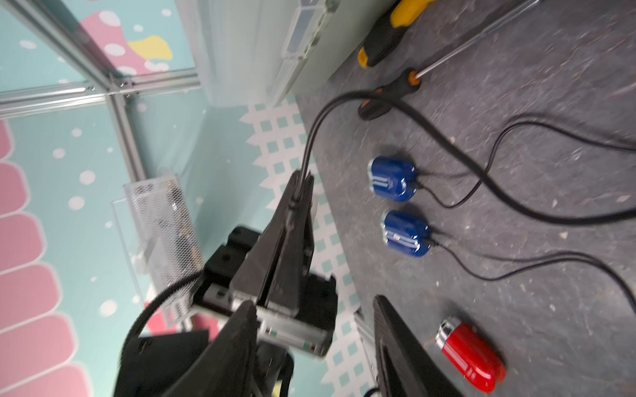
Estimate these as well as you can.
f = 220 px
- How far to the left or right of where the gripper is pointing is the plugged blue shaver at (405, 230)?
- Right 12.2cm
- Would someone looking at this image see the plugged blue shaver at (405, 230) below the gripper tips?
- No
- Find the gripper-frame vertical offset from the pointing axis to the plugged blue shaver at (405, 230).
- Down 8.8cm
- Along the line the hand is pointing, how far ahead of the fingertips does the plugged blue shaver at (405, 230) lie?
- Roughly 18.4cm
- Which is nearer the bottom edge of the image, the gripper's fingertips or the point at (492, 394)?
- The point at (492, 394)
